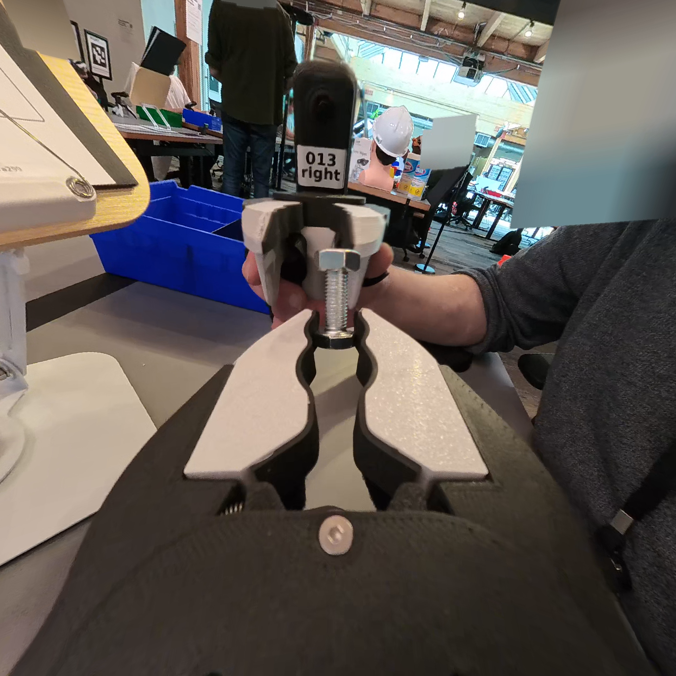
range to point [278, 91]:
81.1 in
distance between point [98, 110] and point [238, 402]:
10.4 in
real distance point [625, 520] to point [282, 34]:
110.6 in
